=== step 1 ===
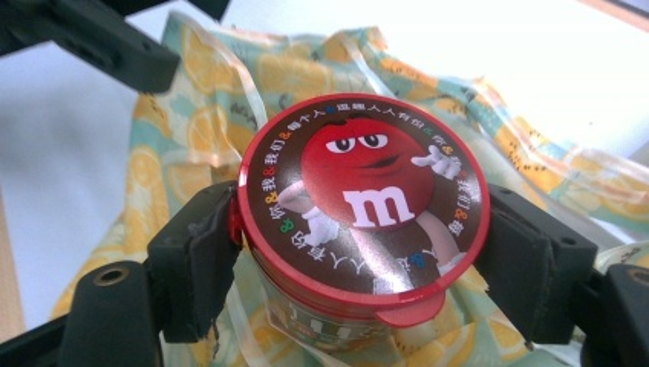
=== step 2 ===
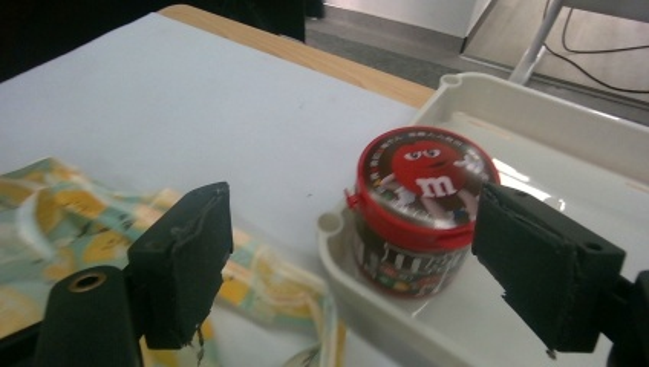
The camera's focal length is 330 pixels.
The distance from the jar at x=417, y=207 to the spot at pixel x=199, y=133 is 22 centimetres.
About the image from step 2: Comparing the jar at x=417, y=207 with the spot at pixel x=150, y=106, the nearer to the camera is the jar at x=417, y=207.
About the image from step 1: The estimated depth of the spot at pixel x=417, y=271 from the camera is 7 centimetres.
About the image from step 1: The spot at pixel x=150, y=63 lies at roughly 12 centimetres from the camera.
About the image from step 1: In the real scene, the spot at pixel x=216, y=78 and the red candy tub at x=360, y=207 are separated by 15 centimetres, point to point.
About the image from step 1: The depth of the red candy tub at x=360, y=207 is 8 centimetres.
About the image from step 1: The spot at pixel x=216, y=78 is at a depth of 19 centimetres.
